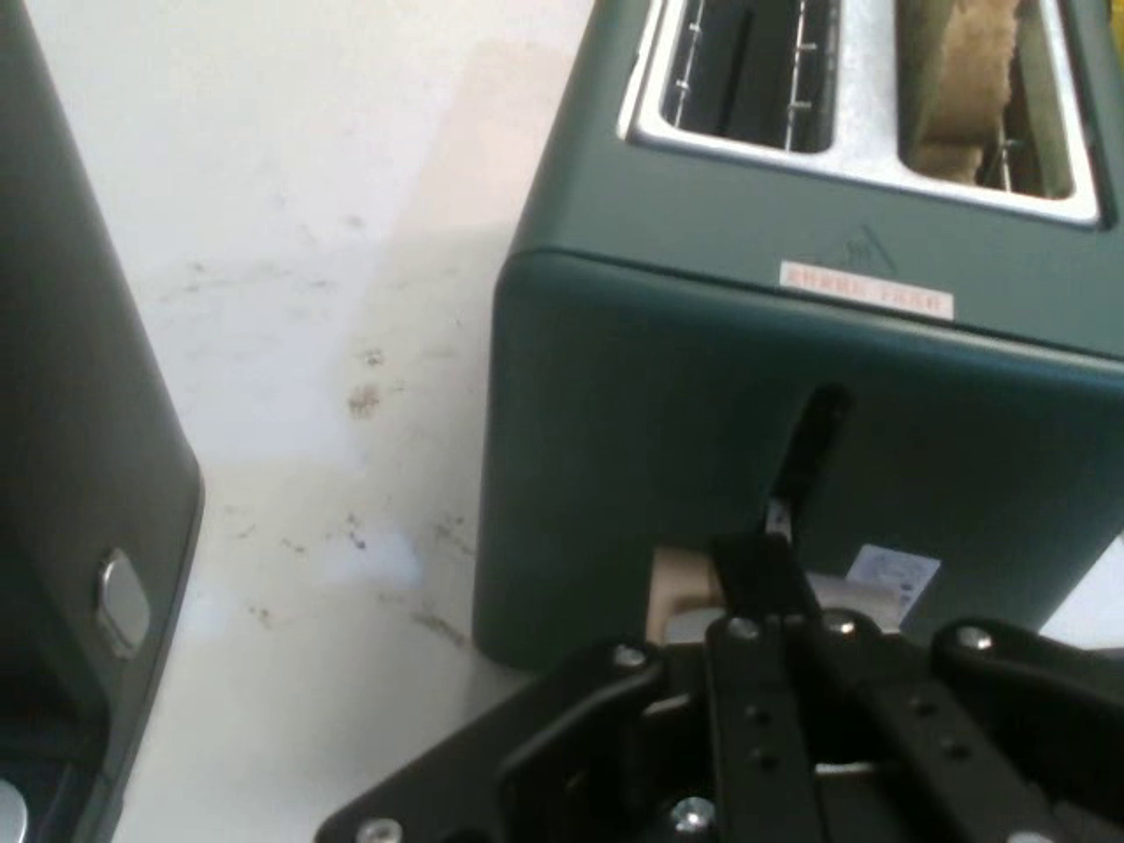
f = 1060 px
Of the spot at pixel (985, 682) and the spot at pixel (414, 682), the spot at pixel (414, 682) is lower.
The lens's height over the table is 27.9 cm.
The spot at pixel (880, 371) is 14.9 cm above the table.
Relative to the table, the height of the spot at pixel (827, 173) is 15.7 cm.
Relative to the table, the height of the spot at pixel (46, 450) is 9.8 cm.
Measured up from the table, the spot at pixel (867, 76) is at 15.8 cm.
